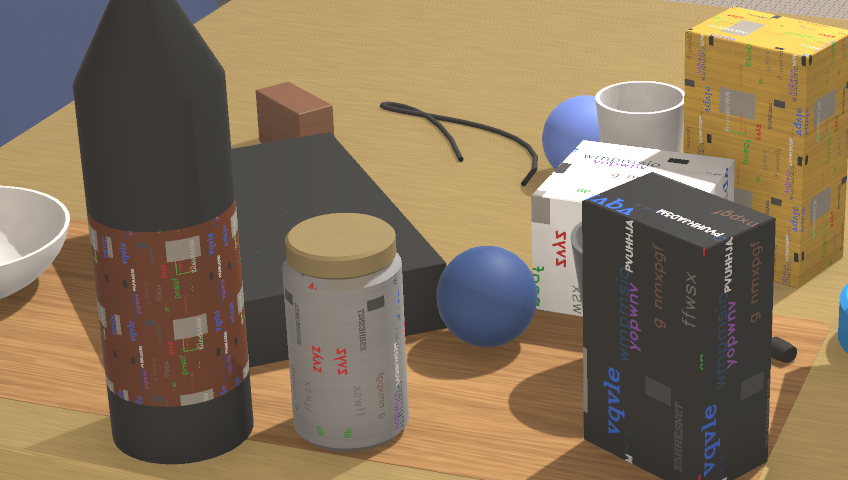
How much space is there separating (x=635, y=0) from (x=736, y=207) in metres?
0.856

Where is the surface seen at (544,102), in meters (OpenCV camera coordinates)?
(0.102, -0.116, 1.832)

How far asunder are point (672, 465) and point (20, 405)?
1.386 feet

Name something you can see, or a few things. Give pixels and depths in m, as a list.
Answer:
- ball (487, 296): 1.394 m

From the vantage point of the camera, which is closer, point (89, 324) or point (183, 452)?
point (183, 452)

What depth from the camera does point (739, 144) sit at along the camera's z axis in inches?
58.38

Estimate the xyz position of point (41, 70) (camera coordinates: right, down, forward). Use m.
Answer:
(-0.354, -0.157, 2.002)

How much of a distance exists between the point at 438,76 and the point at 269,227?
0.436 m

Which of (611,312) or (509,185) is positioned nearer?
(611,312)

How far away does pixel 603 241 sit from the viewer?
1248mm

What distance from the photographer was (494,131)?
177.1 cm

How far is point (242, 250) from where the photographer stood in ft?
4.818

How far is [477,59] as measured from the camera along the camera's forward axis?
1.933m

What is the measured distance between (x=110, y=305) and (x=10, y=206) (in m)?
0.341

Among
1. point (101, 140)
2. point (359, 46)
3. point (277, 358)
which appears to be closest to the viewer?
point (101, 140)

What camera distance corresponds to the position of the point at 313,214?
1.518 meters

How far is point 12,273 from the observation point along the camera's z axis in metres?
1.481

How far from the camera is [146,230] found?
1.246m
